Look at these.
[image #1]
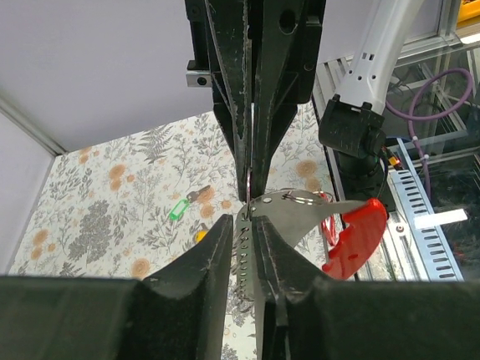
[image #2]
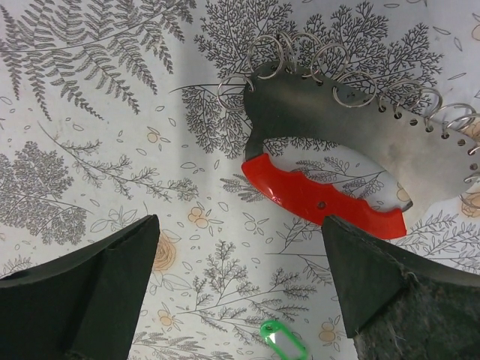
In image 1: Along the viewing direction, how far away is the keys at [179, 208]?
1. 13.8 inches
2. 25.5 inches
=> 2.
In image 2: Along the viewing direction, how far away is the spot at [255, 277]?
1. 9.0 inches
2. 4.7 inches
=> 1.
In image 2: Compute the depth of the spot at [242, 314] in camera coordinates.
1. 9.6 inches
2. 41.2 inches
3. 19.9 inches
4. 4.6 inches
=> 1.
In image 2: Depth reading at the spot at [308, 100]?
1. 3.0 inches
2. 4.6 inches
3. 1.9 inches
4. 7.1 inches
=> 4.
